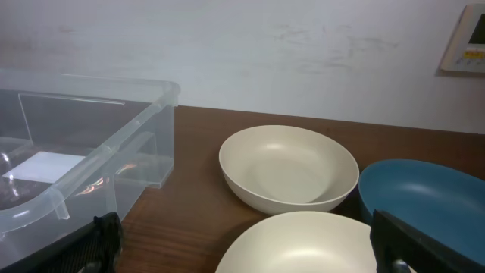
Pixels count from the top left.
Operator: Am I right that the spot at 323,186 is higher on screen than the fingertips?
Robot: Yes.
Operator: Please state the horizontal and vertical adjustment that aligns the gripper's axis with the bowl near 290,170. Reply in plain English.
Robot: The alignment correction needed for the bowl near 290,170 in the end effector's frame is 82 millimetres to the right and 153 millimetres down.
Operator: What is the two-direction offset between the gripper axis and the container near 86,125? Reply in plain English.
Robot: The sideways and vertical offset from the gripper's axis to the container near 86,125 is 262 millimetres to the left and 85 millimetres down.
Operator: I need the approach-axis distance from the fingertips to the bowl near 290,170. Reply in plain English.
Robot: The forward offset of the bowl near 290,170 from the gripper's fingertips along the approach axis is 280 millimetres.
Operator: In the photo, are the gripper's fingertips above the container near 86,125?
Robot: No.
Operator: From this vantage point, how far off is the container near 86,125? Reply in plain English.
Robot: The container near 86,125 appears at a camera distance of 413 millimetres.
